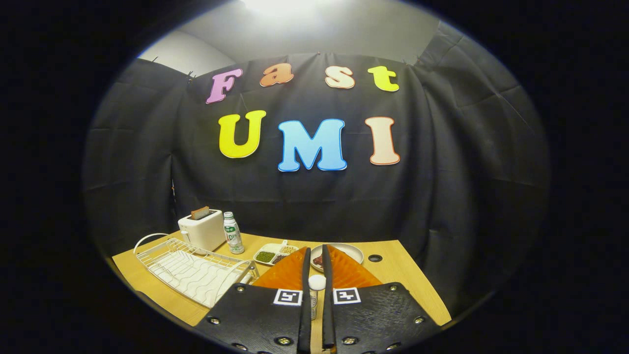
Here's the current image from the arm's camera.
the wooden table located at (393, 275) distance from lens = 0.404 m.
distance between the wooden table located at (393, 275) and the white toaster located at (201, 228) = 0.707 m.
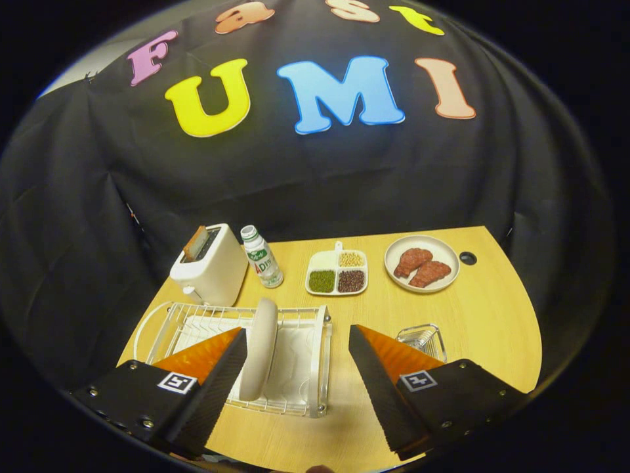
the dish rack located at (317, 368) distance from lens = 0.270 m.
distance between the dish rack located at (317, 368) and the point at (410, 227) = 0.701 m.
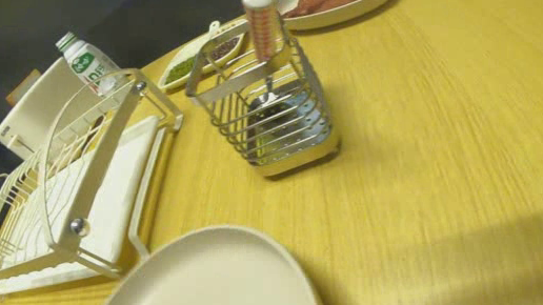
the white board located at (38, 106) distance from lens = 0.501 m.
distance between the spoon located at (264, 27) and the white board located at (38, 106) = 0.530 m.
